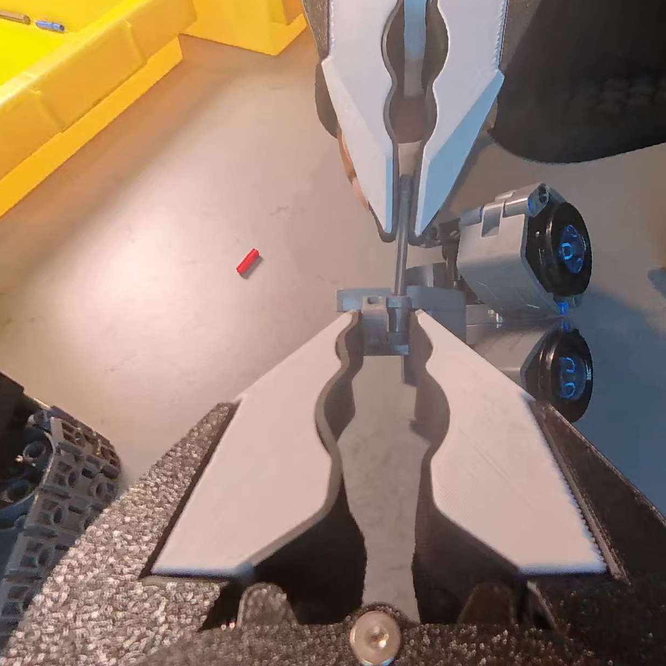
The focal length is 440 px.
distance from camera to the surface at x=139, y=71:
13 in
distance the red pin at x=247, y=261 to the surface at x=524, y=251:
6 in
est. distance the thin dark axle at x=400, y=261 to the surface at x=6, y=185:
9 in
